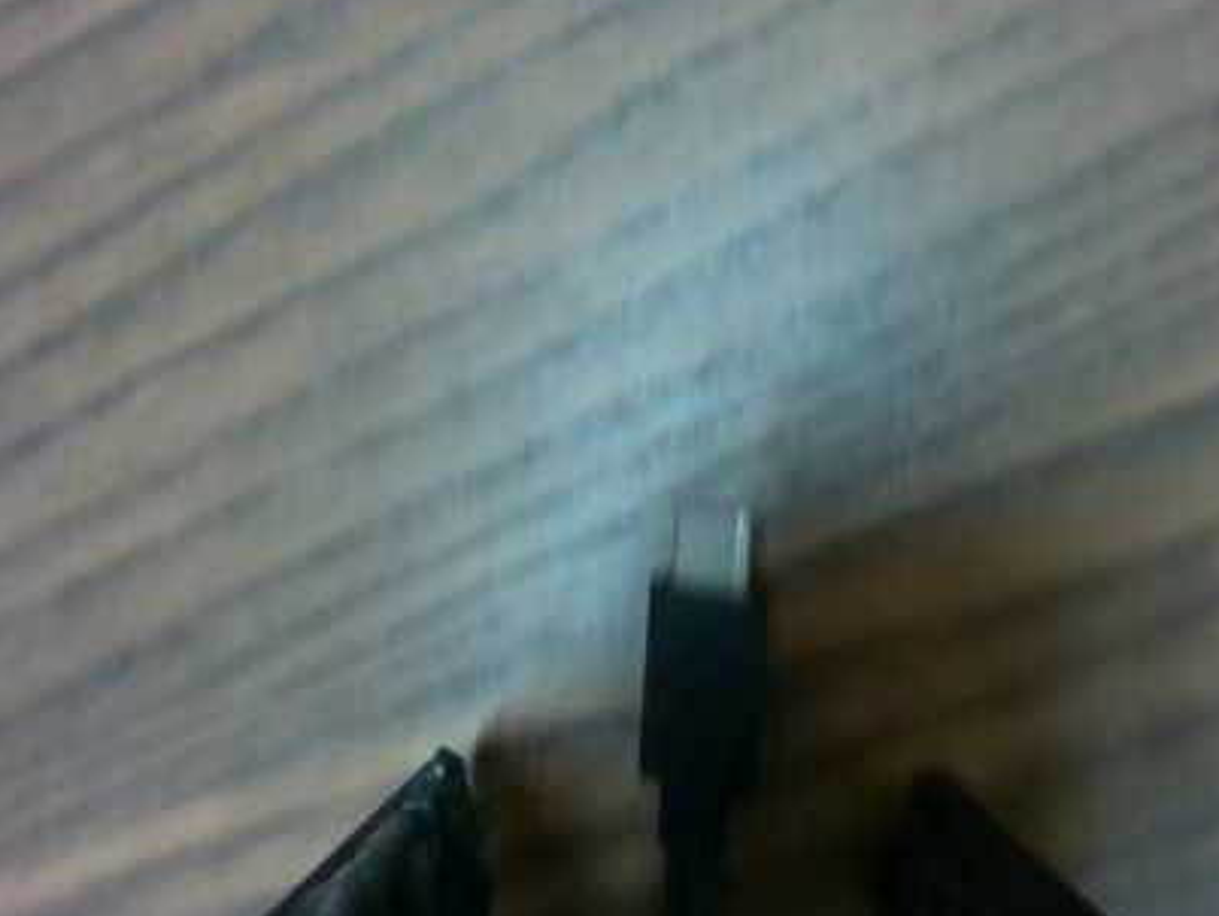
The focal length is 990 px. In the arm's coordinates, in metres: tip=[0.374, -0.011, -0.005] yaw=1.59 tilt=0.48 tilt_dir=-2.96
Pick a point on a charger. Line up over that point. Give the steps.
Charger: pixel (705, 656)
Going straight down, the gripper lands at: (709, 810)
Gap right in the picture ≈ -0.001 m
Gap up in the picture ≈ 0.015 m
Picture right, in the arm's axes = (cos(yaw), sin(yaw)) = (cos(1.59), sin(1.59)) = (-0.019, 1.000)
Picture up, in the arm's axes = (-sin(yaw), cos(yaw)) = (-1.000, -0.019)
Move = gap right · picture right + gap up · picture up = -0.001 · (-0.019, 1.000) + 0.015 · (-1.000, -0.019) = (-0.015, -0.001) m
Goal = tip + move = (0.374, -0.011) + (-0.015, -0.001) = (0.359, -0.012) m
Length of the move = √((-0.015)² + (-0.001)²) = 0.015 m
Already lined up (within 0.02 m)? 0.015 < 0.02, so yes
